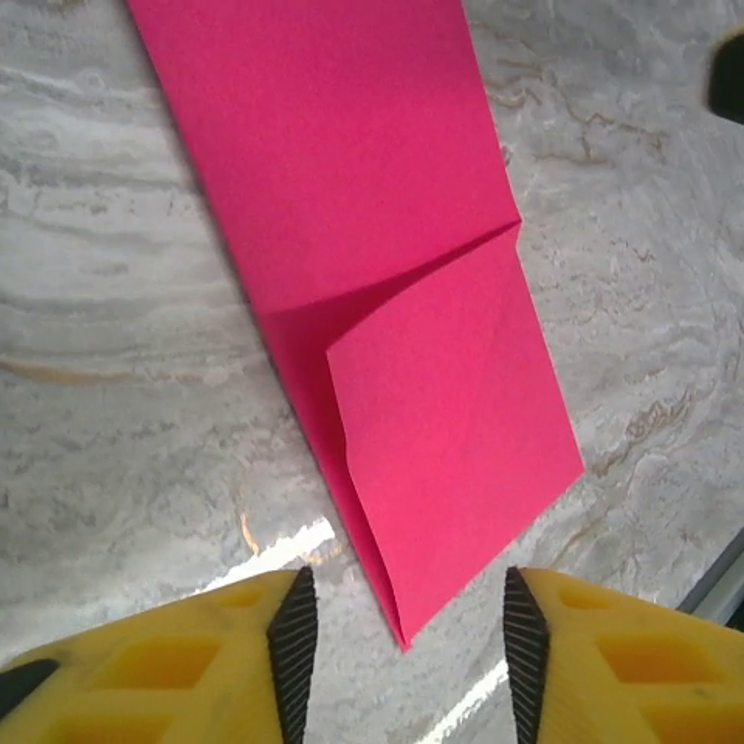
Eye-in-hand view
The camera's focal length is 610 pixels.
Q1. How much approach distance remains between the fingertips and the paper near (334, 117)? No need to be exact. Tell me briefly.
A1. Roughly 101 millimetres ahead of the tips.

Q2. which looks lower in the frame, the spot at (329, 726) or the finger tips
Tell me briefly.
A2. In the frame, the spot at (329, 726) appears lower than the finger tips.

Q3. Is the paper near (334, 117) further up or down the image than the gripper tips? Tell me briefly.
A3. The paper near (334, 117) is further up in the image.

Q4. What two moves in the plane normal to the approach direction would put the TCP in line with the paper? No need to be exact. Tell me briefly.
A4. Go 20 millimetres left and 64 millimetres up.

